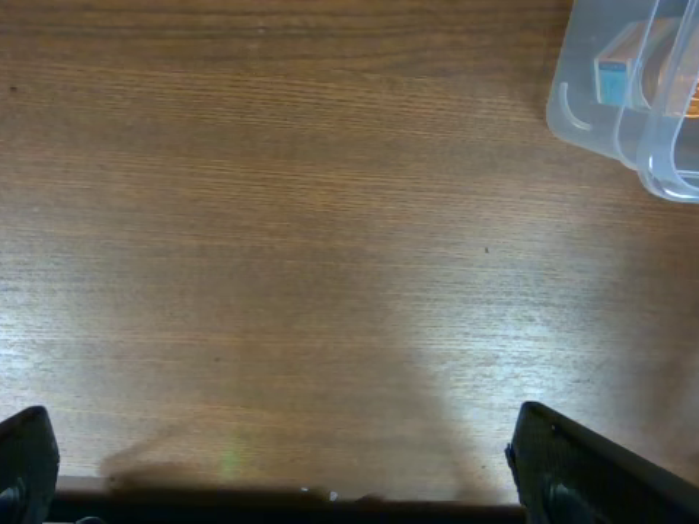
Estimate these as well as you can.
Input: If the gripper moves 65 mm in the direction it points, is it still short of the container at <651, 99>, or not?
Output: yes
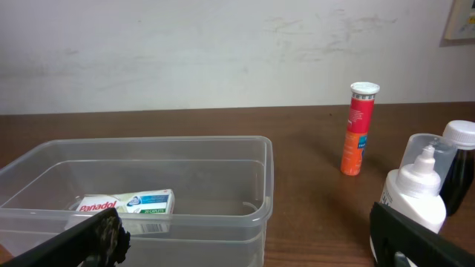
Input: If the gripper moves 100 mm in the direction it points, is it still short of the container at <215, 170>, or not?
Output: yes
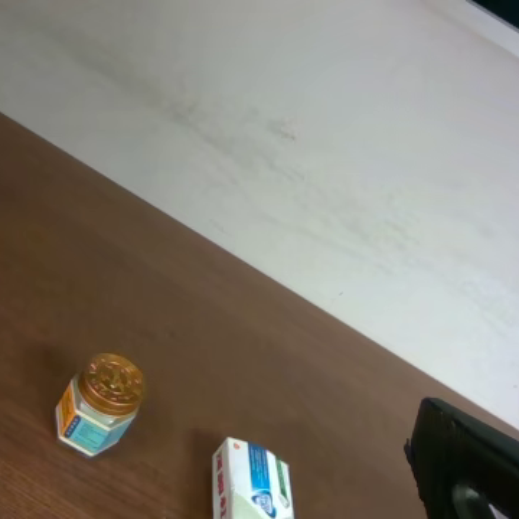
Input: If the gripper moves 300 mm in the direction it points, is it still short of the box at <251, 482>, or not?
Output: no
